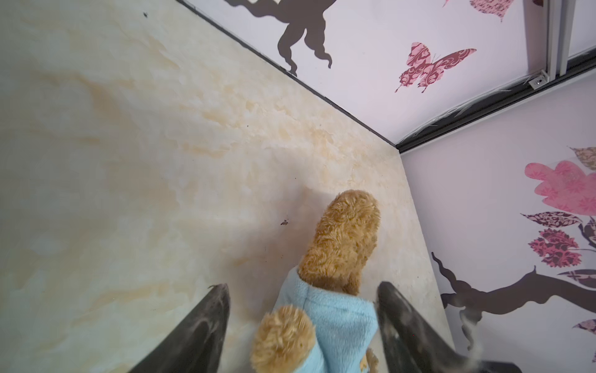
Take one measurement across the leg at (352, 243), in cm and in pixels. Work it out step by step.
Physical size ≈ 7.6 cm
Endpoints: (315, 229), (373, 251)
Apparent size = √((373 - 315)² + (251 - 229)²) = 62 px
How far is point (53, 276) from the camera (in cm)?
15.0
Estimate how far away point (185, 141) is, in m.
0.247
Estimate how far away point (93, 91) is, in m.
0.202
